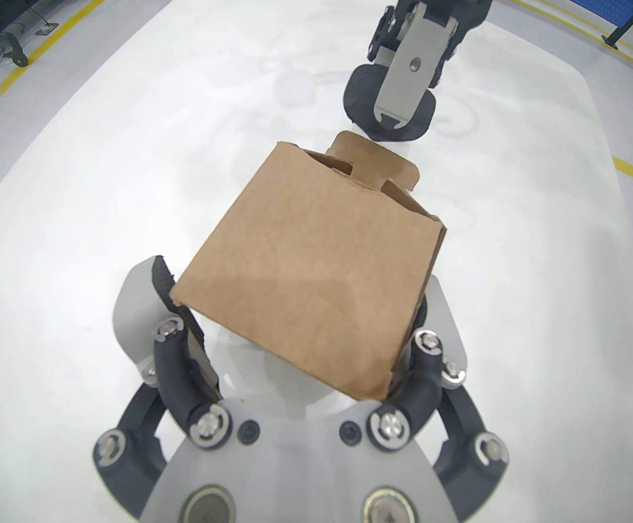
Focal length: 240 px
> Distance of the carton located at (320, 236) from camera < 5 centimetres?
No
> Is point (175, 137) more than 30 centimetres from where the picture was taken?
No
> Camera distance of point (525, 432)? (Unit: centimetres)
15.0 centimetres
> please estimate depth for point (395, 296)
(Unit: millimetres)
90 millimetres
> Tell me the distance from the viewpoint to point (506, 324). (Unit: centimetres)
17.4 centimetres
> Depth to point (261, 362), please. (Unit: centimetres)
15.0 centimetres
